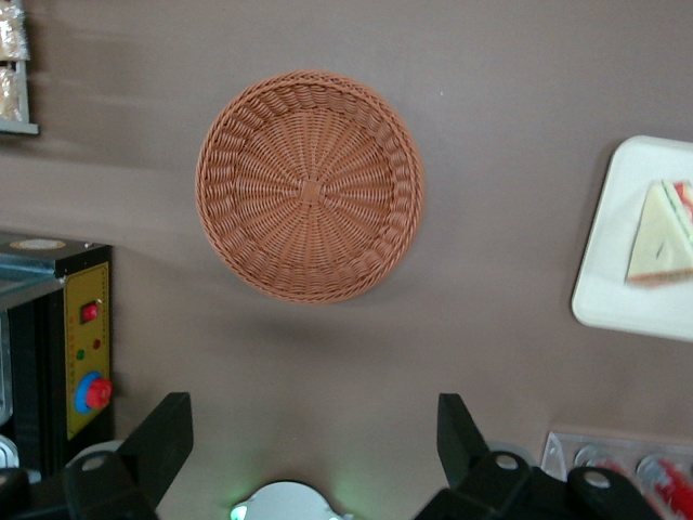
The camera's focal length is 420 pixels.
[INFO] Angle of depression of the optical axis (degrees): 78
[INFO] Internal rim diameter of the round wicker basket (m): 0.274
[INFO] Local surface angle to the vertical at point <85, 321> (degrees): 1
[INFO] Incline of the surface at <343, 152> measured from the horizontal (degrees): 2
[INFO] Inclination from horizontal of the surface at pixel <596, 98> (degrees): 0
